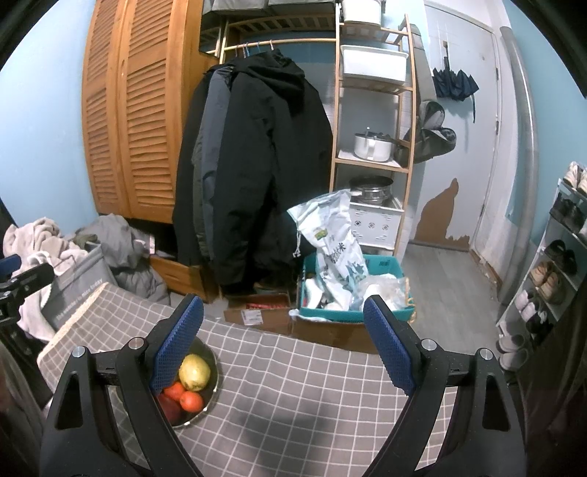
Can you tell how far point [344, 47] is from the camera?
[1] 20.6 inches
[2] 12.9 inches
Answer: [1]
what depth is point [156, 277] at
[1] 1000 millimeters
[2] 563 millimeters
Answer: [1]
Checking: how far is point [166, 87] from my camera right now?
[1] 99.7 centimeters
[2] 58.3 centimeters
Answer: [2]
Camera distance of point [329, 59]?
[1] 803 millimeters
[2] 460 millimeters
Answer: [1]
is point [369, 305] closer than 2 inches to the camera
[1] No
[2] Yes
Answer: [1]
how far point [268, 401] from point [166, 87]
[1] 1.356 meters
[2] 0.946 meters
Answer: [2]
